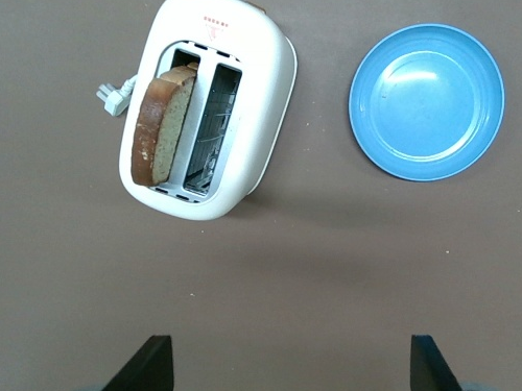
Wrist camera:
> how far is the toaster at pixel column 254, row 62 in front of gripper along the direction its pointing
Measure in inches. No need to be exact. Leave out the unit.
9
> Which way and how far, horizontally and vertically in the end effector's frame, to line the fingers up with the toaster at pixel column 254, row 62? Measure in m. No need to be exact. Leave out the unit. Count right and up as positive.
[-0.05, 0.16]
